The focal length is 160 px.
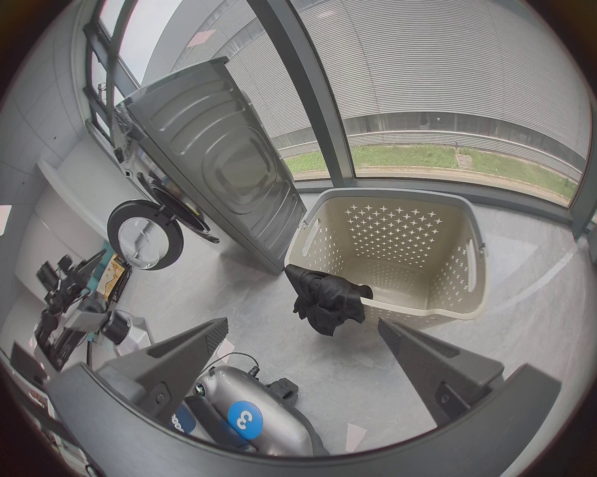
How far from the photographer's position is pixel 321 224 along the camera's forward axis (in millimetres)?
449

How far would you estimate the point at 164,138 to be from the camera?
0.286 m

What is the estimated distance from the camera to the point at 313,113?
542 millimetres

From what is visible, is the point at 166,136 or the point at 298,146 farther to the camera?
the point at 298,146

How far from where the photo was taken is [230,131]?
0.430 metres

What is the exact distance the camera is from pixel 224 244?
652 millimetres

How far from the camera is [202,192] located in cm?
40.1

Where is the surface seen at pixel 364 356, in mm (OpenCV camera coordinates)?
(212, 381, 427)

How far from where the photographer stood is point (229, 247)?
0.659 metres

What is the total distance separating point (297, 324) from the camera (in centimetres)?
58.5

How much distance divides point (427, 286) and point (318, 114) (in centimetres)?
75.5

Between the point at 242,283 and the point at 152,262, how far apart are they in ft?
1.656

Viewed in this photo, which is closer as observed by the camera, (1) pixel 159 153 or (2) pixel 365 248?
(1) pixel 159 153

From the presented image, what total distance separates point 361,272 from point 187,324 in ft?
3.401

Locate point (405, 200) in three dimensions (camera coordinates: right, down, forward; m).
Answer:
(0.248, -0.089, 0.329)

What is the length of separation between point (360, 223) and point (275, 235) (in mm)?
352

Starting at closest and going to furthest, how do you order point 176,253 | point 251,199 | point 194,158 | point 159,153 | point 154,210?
point 159,153 → point 194,158 → point 251,199 → point 154,210 → point 176,253

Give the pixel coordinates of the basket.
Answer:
(462, 306)
